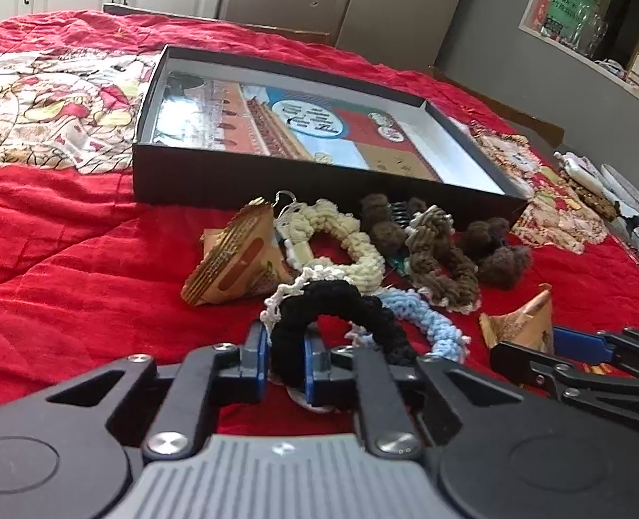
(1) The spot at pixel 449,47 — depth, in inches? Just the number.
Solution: 59.4
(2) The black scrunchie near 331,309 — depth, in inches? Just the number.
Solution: 5.9
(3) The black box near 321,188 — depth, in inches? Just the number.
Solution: 9.7
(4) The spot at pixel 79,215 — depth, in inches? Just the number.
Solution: 7.7
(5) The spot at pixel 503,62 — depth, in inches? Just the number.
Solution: 49.0
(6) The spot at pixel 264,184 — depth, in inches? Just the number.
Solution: 9.2
